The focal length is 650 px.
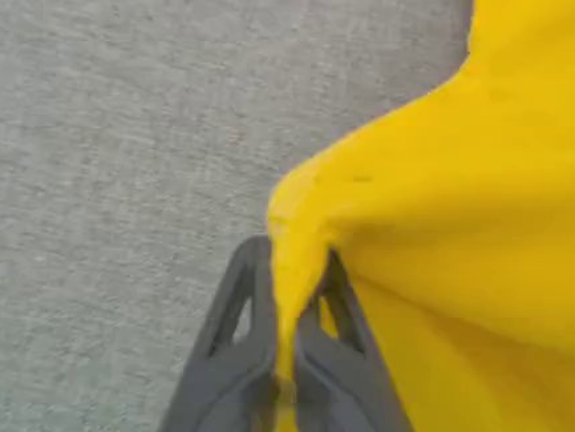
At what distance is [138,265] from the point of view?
0.15m

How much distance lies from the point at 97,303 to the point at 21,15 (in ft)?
0.24

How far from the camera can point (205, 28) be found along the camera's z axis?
16.7 cm

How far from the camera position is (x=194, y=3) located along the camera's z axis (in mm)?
169

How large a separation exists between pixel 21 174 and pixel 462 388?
10.4 cm

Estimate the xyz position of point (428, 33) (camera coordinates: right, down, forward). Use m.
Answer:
(0.039, -0.051, 0.179)

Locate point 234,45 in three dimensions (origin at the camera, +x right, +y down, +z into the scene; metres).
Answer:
(-0.014, -0.044, 0.167)

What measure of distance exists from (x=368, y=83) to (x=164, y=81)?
0.05 meters

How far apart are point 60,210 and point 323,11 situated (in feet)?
0.28

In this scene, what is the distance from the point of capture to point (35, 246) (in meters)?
0.14

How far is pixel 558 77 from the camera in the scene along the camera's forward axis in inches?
6.62

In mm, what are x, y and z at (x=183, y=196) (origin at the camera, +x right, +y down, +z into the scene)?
(-24, -5, 153)

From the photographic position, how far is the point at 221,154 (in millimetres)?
157

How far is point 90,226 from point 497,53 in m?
0.11

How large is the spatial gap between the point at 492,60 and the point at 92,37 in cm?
10.1

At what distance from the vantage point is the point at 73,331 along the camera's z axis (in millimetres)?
142

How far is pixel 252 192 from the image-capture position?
156 millimetres

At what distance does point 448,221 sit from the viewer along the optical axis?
124mm
